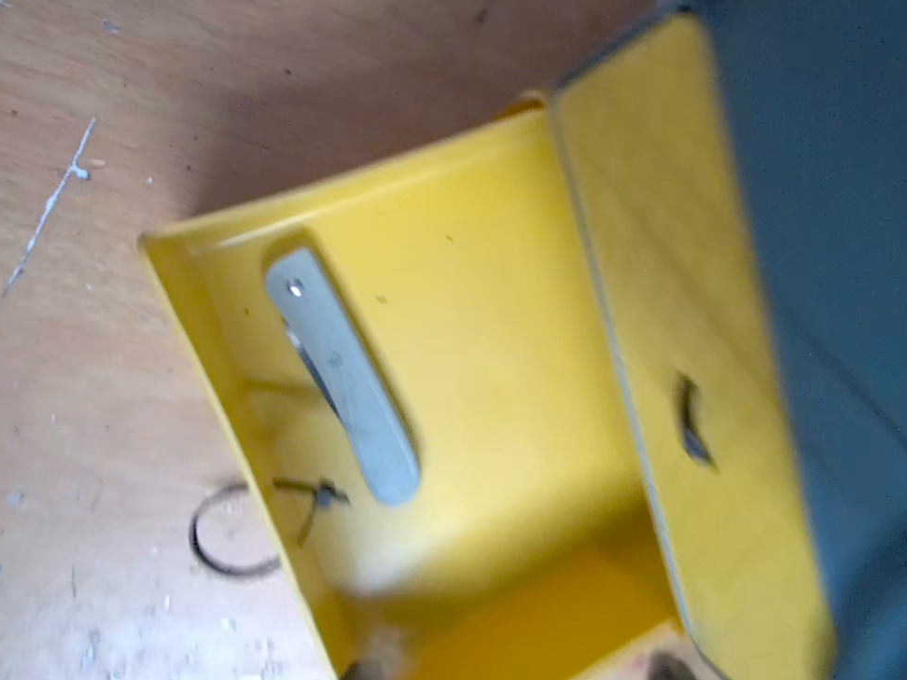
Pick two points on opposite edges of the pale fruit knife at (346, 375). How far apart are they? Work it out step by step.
Real size ≈ 10.5 cm
Opposite edges: (283, 257), (412, 499)
Size in the image = √((412 - 283)² + (499 - 257)²) = 274 px
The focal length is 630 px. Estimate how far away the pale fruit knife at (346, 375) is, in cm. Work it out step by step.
Distance from the camera = focal length × real size / size in the image = 630 × 10.5 / 274 = 24.1 cm
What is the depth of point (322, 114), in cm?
23.7
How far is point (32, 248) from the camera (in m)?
0.21
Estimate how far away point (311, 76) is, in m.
0.23
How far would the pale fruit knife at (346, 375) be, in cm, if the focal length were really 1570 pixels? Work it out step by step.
Distance from the camera = focal length × real size / size in the image = 1570 × 10.5 / 274 = 60.2 cm
